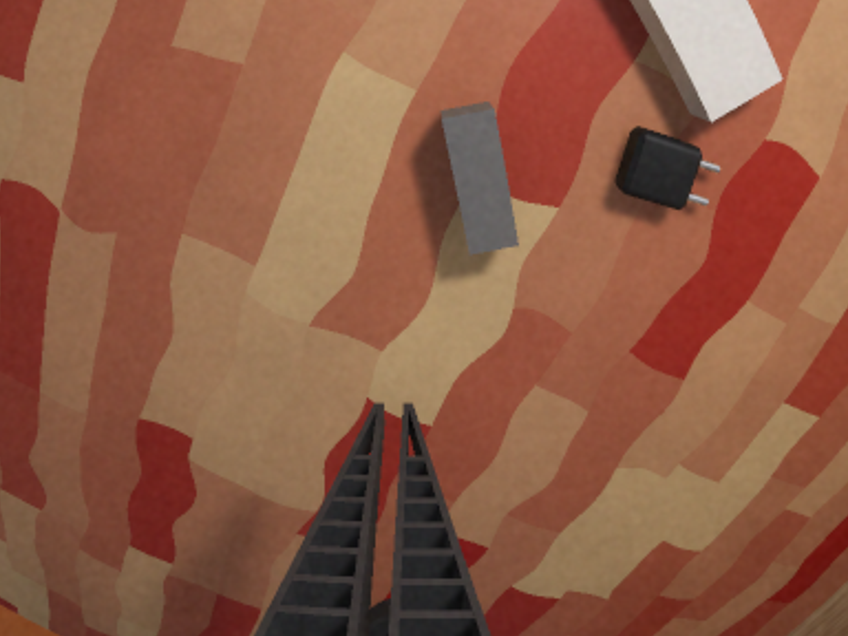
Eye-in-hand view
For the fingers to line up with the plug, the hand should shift 13 centimeters to the right.
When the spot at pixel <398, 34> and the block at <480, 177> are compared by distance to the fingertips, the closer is the block at <480, 177>.
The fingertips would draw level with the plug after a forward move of 13 centimeters.
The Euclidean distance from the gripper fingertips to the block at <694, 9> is 22 centimeters.
